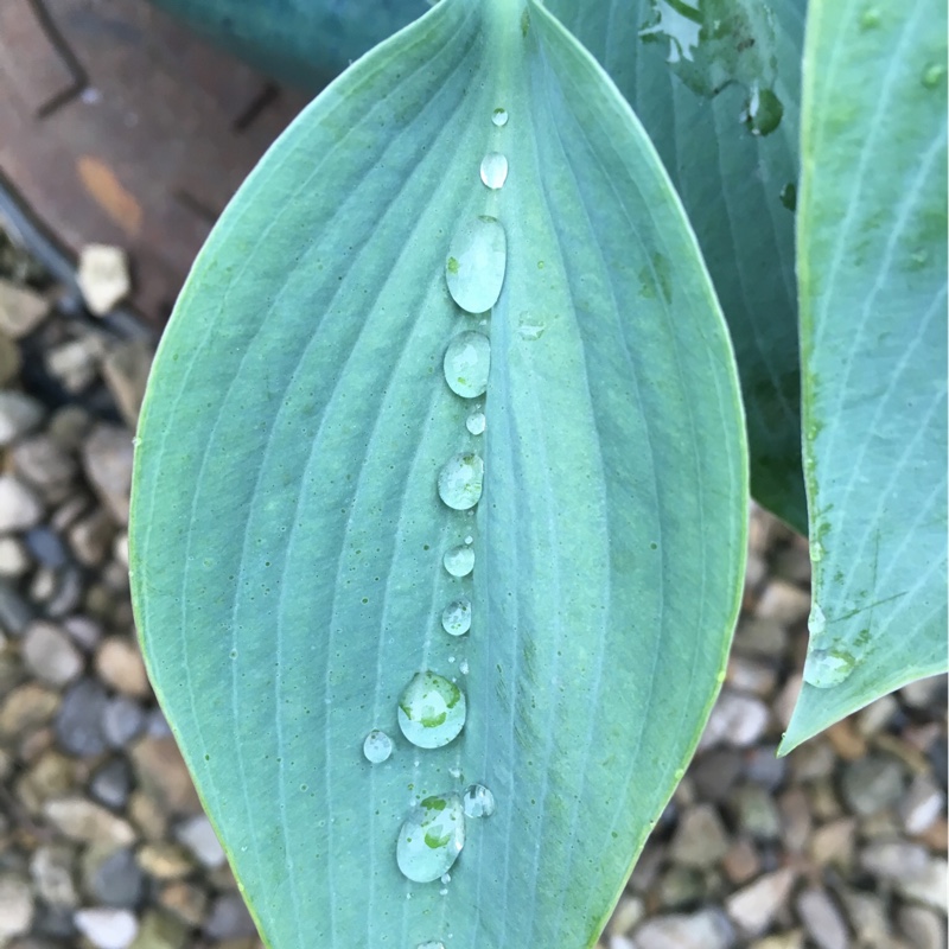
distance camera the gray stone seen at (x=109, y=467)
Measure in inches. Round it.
Around 12 in
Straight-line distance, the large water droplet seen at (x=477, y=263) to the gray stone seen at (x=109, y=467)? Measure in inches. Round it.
Around 7 in
